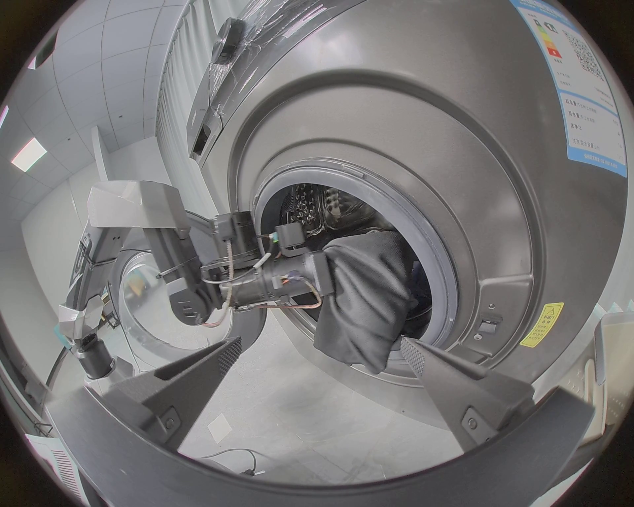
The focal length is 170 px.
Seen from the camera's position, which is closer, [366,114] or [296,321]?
[366,114]

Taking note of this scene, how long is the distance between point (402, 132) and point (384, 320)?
170 mm

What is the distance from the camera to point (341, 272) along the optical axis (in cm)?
19.1

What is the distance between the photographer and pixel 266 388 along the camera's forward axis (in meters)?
0.535

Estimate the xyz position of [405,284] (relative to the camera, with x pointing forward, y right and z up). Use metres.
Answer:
(0.184, 0.101, -0.037)

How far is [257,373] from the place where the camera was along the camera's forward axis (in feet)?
1.982

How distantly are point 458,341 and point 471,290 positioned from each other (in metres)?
0.071

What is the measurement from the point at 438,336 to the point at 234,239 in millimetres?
249

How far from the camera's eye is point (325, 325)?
202mm

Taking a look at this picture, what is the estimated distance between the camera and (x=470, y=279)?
106mm

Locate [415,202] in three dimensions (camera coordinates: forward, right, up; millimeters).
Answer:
(111, 70, 36)

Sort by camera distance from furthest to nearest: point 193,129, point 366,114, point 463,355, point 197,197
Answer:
point 197,197 > point 193,129 > point 463,355 > point 366,114

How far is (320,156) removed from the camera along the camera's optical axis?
0.465ft

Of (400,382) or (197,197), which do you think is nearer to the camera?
(400,382)

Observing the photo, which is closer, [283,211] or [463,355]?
[463,355]

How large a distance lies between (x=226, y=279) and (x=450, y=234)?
9.18 inches

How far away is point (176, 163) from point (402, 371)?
3380 millimetres

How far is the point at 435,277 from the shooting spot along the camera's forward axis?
0.123 m

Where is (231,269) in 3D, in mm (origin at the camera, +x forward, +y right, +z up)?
(193, -103, -20)

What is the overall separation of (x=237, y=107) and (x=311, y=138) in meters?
0.110

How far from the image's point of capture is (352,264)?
190mm

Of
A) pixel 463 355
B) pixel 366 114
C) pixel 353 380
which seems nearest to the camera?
pixel 366 114

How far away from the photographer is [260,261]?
201mm
